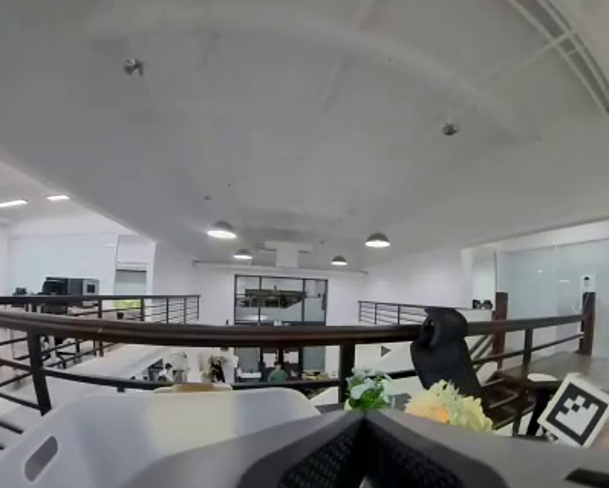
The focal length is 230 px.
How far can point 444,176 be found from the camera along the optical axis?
3.515 m

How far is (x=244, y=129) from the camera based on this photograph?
315.1 cm

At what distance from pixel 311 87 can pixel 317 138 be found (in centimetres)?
81.1

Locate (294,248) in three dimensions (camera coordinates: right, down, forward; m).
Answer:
(-0.271, 0.115, 6.335)

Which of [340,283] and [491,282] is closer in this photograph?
[491,282]

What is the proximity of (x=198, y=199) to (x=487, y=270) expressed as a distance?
5.990 metres

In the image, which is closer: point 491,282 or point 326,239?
point 491,282

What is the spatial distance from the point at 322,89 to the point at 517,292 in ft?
15.772

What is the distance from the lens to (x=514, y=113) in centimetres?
190.9

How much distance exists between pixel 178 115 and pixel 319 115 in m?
1.770

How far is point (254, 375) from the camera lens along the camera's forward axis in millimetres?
6448

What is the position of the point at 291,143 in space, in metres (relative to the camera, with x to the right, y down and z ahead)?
(-0.219, -1.486, 3.425)

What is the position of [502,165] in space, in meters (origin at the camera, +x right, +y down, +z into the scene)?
(2.733, -1.295, 2.586)

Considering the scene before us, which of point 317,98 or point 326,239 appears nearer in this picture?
point 317,98

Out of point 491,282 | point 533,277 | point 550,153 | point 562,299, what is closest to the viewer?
point 550,153

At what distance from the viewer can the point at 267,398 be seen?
0.325 meters

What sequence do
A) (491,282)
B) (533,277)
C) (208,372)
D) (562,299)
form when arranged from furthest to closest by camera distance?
(208,372) > (491,282) > (533,277) > (562,299)

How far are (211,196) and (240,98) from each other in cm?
225.8

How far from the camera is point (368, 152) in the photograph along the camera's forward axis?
3.425 metres

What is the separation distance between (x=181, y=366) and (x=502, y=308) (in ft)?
26.096

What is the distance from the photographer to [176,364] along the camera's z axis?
5.938 m

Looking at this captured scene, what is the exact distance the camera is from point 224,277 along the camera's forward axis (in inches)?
274.03

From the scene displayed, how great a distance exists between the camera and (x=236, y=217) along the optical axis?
215.01 inches
